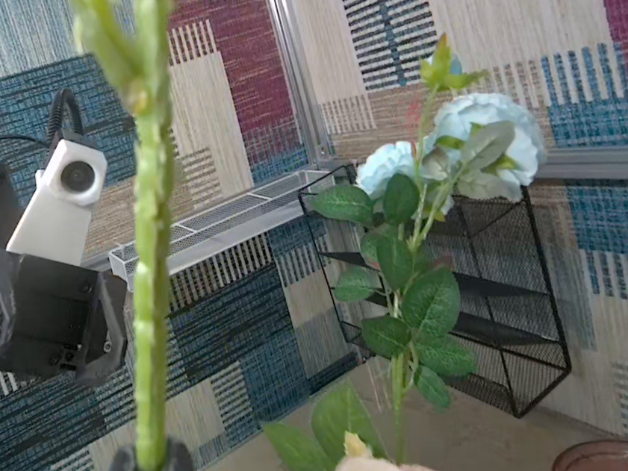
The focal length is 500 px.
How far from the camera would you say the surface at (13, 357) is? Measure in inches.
10.7 inches
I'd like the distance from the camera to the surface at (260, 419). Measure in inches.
42.4 inches
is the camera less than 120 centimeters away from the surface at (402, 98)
yes
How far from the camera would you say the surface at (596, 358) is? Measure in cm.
88.0 centimeters
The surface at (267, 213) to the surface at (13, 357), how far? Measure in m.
0.681 meters
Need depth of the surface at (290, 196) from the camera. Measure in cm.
97.2 centimeters
